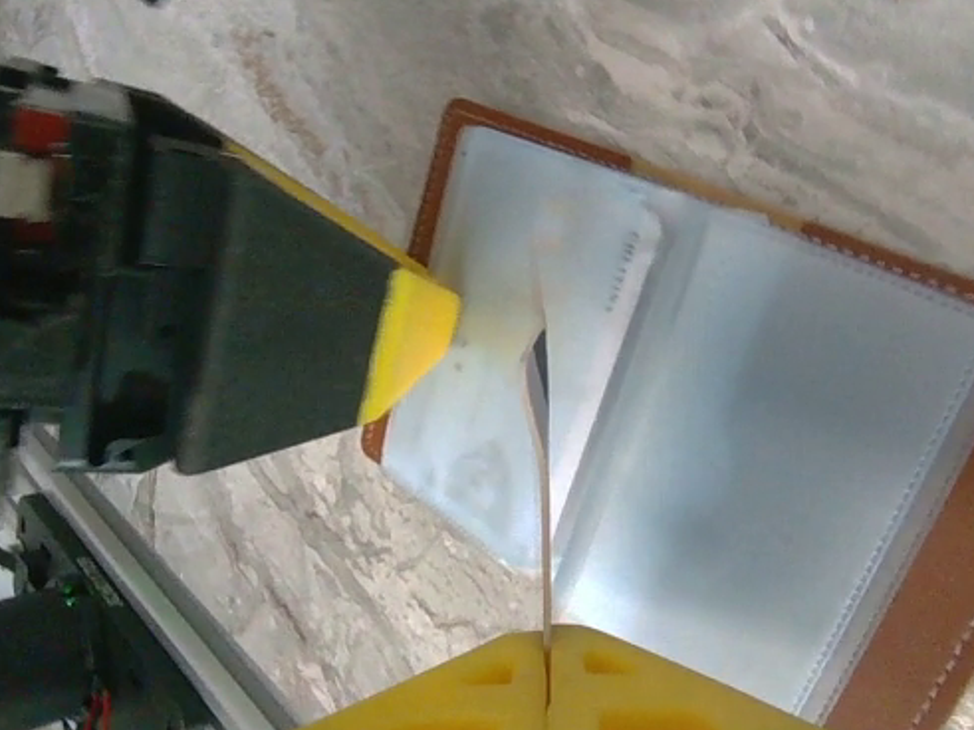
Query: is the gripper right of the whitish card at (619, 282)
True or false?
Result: false
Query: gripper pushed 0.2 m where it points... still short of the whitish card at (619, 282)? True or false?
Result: false
